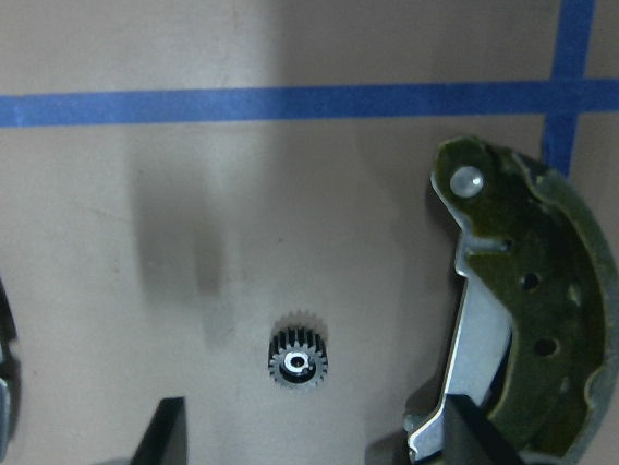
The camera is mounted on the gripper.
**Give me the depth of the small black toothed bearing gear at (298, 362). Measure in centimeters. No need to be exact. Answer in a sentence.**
In camera coordinates, the small black toothed bearing gear at (298, 362) has a depth of 18 cm.

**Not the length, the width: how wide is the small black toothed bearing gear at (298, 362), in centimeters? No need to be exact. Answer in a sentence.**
The small black toothed bearing gear at (298, 362) is approximately 2 cm in width.

